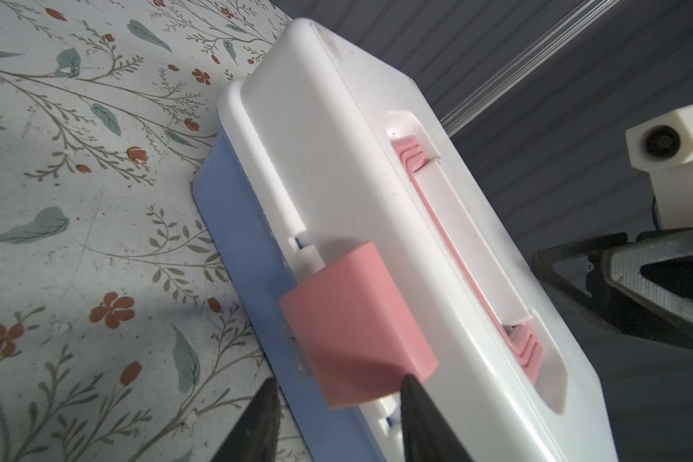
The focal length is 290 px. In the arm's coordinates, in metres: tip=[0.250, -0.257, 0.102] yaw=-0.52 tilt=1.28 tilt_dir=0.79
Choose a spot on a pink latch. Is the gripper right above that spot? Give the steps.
Pink latch: at (522, 339)
Spot straight below the gripper: (219, 432)
Offset right in the picture ≈ 0.091 m
Offset up in the picture ≈ 0.030 m
Picture right, in the arm's axes = (cos(yaw), sin(yaw)) = (cos(-0.52), sin(-0.52)) = (0.868, -0.497)
Picture up, in the arm's axes = (-sin(yaw), cos(yaw)) = (0.497, 0.868)
Move = offset right * picture right + offset up * picture up = 0.091 * (0.868, -0.497) + 0.030 * (0.497, 0.868) = (0.094, -0.019) m
Target = tip + move = (0.250, -0.257) + (0.094, -0.019) = (0.344, -0.276) m
Distance to move = sqrt(0.094^2 + (-0.019)^2) = 0.096 m
Lined up (within 0.02 m)? 0.096 >= 0.02, so no
